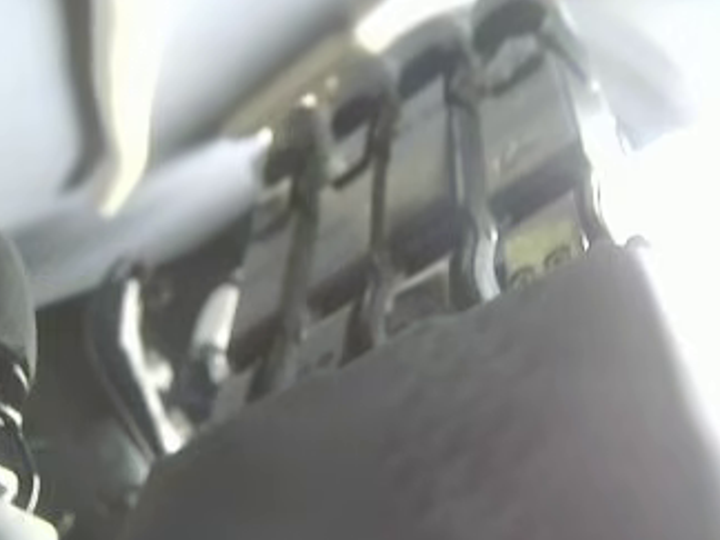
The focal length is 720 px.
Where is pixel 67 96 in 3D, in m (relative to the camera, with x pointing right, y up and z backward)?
(-0.121, 0.072, -0.285)

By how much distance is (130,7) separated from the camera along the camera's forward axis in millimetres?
220

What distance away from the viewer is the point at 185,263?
33.83 inches

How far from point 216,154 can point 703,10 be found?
31.2 centimetres

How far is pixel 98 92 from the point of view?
0.29 metres

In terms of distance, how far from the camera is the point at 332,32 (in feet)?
1.20

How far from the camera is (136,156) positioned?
41.0cm

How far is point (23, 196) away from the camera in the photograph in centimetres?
38.0

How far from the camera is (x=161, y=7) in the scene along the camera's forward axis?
24.9cm

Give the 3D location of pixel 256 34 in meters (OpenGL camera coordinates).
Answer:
(-0.047, 0.108, -0.321)

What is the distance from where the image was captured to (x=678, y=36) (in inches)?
17.84

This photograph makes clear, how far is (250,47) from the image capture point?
330 millimetres

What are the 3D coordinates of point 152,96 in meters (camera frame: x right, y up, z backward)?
(-0.099, 0.083, -0.330)
